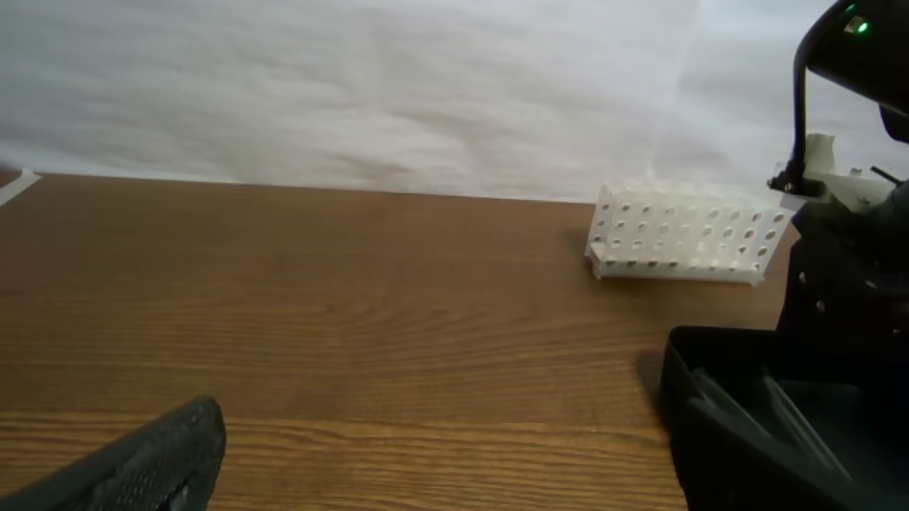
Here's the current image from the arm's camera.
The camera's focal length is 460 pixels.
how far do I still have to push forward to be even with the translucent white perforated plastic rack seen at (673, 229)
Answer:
35.5 centimeters
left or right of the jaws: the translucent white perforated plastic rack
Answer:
Right
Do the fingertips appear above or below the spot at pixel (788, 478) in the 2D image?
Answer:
Above
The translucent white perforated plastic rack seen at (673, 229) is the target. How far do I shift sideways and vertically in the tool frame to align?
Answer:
21.6 centimeters right; 10.2 centimeters down
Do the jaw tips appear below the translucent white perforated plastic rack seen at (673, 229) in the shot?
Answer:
Yes
